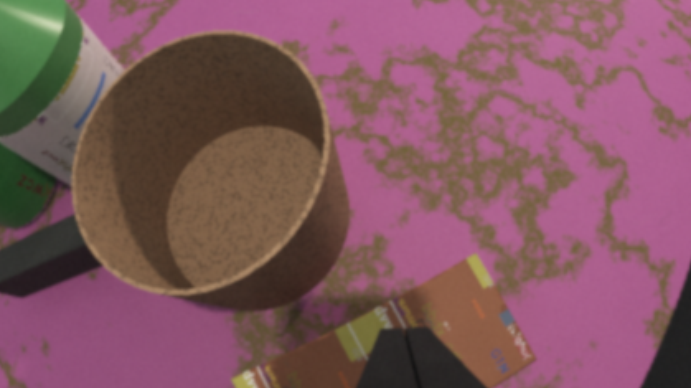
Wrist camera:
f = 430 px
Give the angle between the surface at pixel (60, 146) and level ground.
about 90°
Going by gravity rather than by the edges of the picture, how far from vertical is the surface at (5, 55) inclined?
about 35°
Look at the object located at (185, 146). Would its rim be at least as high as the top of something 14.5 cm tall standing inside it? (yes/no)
no
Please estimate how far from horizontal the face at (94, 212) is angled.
about 90°
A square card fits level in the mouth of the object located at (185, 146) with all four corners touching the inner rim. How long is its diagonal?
about 9.0 cm
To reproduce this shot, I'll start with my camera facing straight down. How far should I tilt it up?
about 19°
